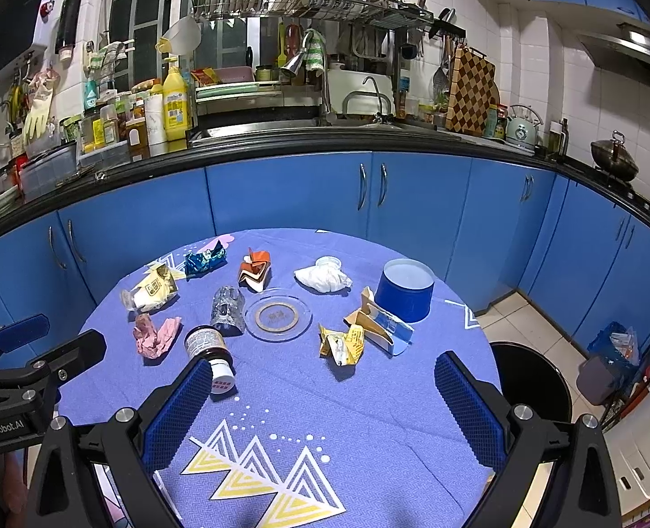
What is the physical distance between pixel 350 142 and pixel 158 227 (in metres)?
0.454

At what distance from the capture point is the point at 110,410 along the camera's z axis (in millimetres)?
200

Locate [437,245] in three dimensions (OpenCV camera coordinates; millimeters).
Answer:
(364, -61, 848)

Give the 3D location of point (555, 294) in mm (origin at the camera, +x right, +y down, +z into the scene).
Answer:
(1202, 139, 1064)

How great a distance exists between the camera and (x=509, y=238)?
0.977 metres

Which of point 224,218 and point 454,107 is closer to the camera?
point 224,218

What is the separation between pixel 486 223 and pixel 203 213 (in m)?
0.911

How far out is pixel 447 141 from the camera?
665 mm

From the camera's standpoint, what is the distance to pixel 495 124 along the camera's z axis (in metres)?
1.234

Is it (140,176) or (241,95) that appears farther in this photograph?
(241,95)

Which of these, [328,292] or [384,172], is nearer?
[328,292]

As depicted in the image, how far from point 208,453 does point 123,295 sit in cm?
24.7

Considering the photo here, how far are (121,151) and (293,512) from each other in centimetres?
99.8

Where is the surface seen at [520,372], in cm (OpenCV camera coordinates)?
(35.8, 19.3, 38.3)

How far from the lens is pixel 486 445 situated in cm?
6.0

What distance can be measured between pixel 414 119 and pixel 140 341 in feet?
4.046

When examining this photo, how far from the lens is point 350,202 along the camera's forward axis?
65.1 cm

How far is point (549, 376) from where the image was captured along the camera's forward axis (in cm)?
32.7

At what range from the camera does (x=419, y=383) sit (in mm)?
263

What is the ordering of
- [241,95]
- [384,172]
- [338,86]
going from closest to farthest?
[384,172], [241,95], [338,86]

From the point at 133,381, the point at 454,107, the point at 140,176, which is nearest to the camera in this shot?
the point at 133,381

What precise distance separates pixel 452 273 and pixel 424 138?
0.533 m

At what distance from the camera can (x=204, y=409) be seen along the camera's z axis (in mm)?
227
